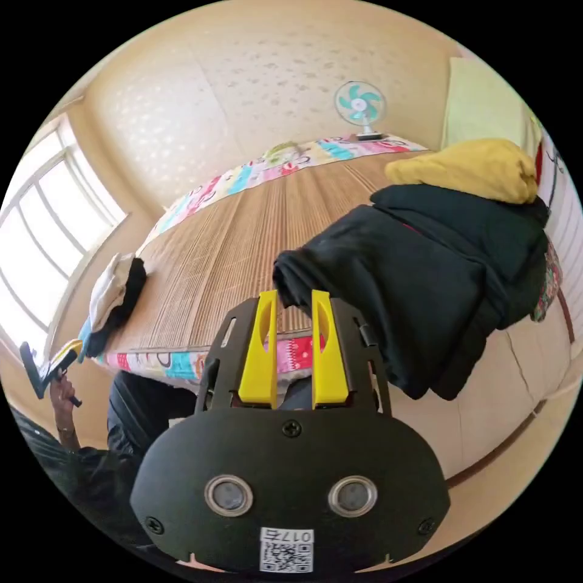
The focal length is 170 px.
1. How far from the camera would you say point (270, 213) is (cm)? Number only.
56.8
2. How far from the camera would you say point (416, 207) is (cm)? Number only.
26.7
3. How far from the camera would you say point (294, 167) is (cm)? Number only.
84.2
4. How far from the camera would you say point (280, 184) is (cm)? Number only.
72.6
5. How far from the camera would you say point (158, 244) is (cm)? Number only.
92.1
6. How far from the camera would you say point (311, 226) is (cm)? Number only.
44.5
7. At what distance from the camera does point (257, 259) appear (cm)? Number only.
43.5
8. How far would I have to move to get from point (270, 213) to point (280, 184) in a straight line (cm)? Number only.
30.0
